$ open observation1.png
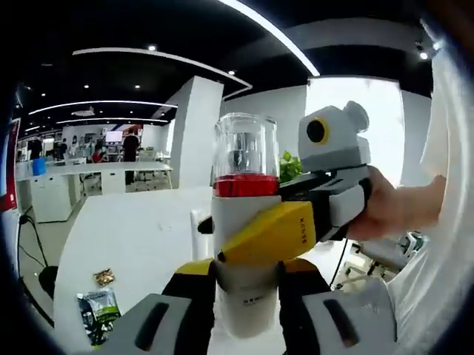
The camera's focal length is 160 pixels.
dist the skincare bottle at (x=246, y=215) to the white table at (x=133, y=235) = 1.9 feet.
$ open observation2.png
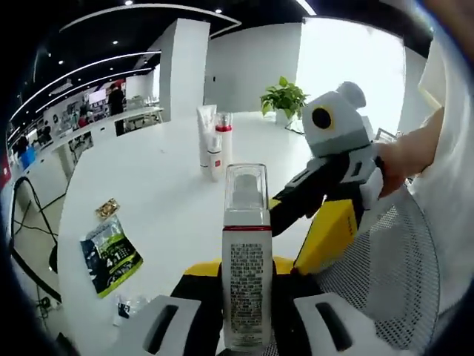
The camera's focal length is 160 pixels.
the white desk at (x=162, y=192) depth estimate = 1.1 feet.
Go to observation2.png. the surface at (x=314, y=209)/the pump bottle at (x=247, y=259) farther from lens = The surface at (x=314, y=209).
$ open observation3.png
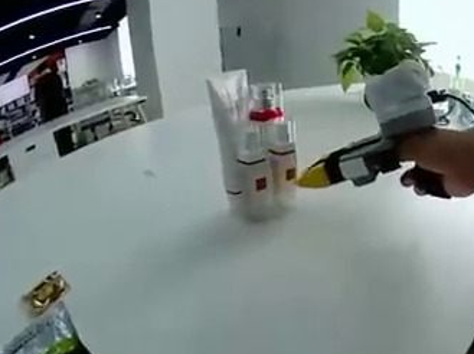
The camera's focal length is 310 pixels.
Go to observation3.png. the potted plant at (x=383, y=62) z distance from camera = 3.1 feet.
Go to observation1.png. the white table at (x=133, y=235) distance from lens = 1.5 feet.
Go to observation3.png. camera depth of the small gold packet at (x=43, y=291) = 1.0 feet.
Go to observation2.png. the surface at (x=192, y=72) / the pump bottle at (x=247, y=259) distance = 10.1 feet.
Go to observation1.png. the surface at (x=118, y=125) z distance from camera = 13.7 feet.
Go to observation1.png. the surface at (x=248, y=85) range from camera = 9.5 feet.
